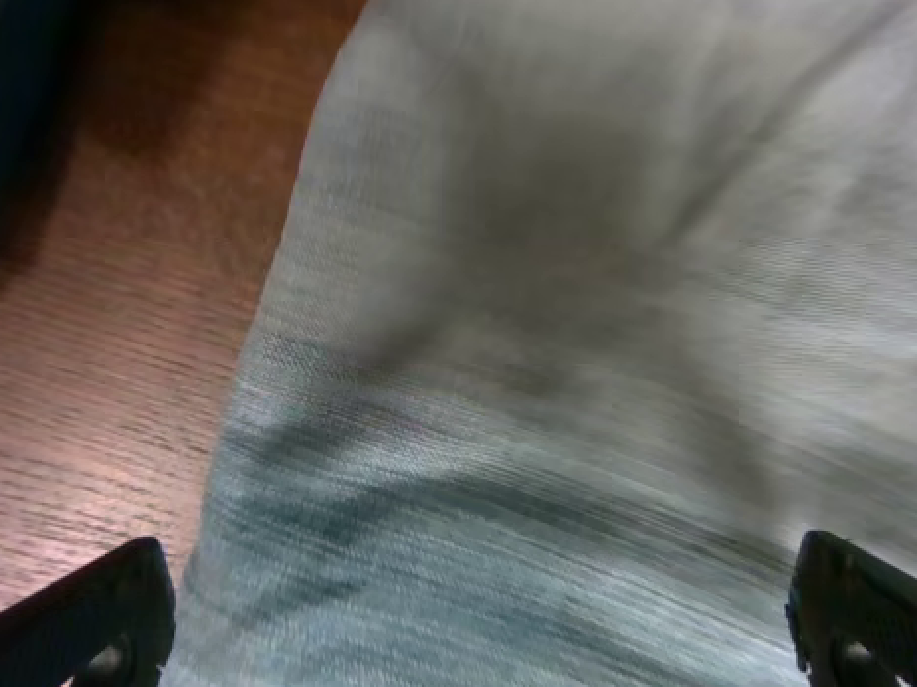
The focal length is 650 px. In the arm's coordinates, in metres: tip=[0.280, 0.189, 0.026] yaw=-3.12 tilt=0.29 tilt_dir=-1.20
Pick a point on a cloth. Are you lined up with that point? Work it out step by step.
Cloth: at (486, 648)
Where the gripper would land: (486, 547)
Offset right in the picture ≈ 0.001 m
Offset up in the picture ≈ -0.016 m
Picture right, in the arm's axes = (cos(yaw), sin(yaw)) = (cos(-3.12), sin(-3.12)) = (-1.000, -0.022)
Picture up, in the arm's axes = (-sin(yaw), cos(yaw)) = (0.022, -1.000)
Move = offset right × picture right + offset up × picture up = 0.001 × (-1.000, -0.022) + (-0.016) × (0.022, -1.000) = (-0.001, 0.016) m
Goal = tip + move = (0.280, 0.189) + (-0.001, 0.016) = (0.279, 0.205) m
Distance to move = √((-0.001)² + 0.016²) = 0.016 m
Lined up (within 0.02 m)? 0.016 < 0.02, so yes
